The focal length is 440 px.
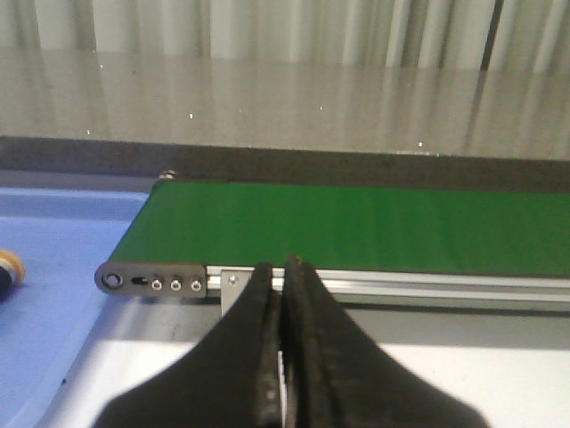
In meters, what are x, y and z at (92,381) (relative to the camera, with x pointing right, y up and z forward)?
(-0.138, -0.133, 0.313)

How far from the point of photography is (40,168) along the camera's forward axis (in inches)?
20.24

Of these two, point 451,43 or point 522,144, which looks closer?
point 522,144

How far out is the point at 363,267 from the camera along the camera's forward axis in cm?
33.6

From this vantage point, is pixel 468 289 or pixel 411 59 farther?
pixel 411 59

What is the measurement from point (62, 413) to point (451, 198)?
0.38 metres

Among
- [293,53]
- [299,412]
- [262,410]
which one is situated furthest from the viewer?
[293,53]

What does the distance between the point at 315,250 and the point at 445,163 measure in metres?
0.23

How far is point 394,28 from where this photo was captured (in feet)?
3.52

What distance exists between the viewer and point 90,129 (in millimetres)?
529

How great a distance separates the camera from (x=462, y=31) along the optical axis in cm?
108.5

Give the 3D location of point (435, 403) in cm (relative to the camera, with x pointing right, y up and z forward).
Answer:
(2.1, -2.9, 6.1)

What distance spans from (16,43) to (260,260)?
3.558 ft

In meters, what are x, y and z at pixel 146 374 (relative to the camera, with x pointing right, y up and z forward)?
(-0.102, -0.131, 0.321)

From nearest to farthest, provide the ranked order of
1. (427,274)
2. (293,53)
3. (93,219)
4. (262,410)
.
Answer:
(262,410) < (427,274) < (93,219) < (293,53)

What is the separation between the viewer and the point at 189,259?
33.6 cm

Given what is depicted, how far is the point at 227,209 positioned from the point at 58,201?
9.36 inches

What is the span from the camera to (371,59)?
1.13 meters

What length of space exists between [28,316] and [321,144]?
0.34 meters

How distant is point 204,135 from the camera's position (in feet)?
1.74

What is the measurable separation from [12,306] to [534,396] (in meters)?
0.42

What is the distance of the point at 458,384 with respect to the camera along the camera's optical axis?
1.070 ft

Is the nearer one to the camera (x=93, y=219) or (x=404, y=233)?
(x=404, y=233)
